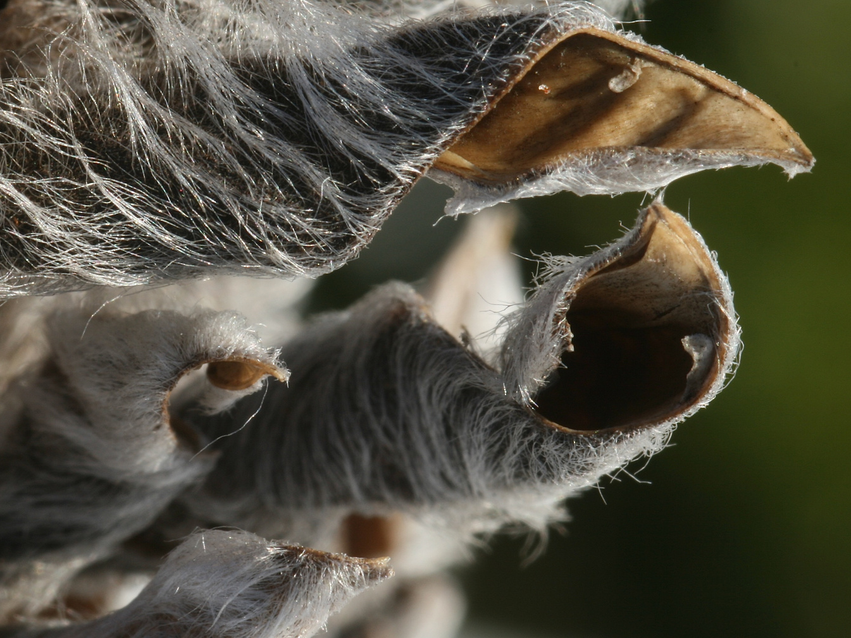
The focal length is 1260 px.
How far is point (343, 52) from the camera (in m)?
0.04
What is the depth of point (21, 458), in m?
0.05
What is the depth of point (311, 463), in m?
0.05
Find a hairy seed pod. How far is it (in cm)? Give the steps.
Position in the image: (475, 409)
Edges: (185, 500), (733, 314)
Span in the image = √((733 − 185)² + (500 − 314)²) = 579 px
Real span ≈ 2.2 cm
Distance = focal length × real span / span in the image = 1260 × 2.2 / 579 = 4.8 cm
